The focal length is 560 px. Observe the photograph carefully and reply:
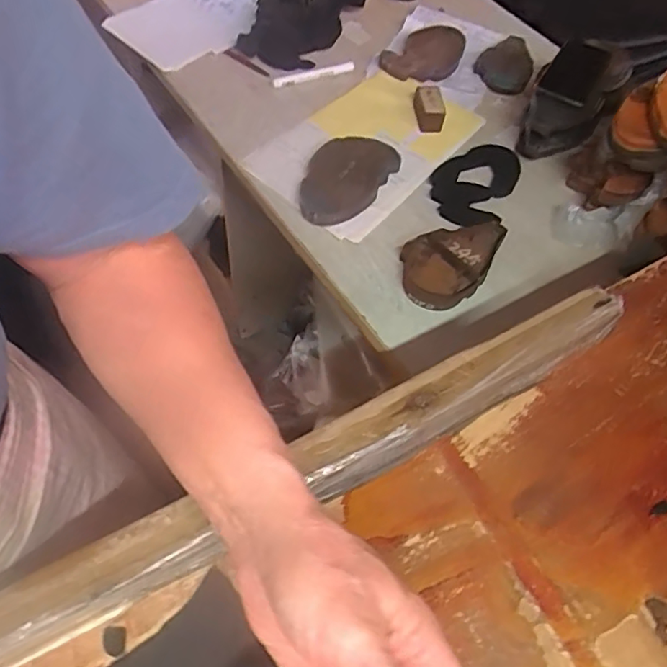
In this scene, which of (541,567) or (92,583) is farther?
(541,567)

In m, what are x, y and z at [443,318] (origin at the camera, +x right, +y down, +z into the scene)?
(0.134, -0.019, 0.682)

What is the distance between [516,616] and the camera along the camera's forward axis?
0.334 meters

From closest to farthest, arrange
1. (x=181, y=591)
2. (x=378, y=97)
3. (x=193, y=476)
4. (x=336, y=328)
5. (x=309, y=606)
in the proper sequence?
(x=309, y=606)
(x=193, y=476)
(x=181, y=591)
(x=378, y=97)
(x=336, y=328)

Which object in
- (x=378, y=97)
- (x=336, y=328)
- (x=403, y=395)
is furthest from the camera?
(x=336, y=328)

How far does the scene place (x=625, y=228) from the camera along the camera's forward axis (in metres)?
0.760

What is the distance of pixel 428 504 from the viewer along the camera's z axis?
36.8cm

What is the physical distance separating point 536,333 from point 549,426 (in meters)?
0.070

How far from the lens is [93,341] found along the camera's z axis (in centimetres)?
33.5

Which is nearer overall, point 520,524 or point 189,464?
point 189,464

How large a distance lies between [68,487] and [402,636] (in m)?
0.301

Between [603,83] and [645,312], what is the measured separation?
1.949 feet

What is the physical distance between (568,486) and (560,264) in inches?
18.00

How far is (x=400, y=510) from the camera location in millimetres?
363

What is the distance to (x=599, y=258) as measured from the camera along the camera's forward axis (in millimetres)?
765

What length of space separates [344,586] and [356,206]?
576mm

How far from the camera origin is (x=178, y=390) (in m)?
0.308

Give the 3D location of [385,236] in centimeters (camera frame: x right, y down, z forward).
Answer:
(6.9, -13.0, 75.1)

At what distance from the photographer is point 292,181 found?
0.781m

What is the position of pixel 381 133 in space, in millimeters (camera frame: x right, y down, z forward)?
(71, -296, 829)

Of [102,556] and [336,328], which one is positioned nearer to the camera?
[102,556]

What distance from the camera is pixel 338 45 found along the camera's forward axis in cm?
102.6

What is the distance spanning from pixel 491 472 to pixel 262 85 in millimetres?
758
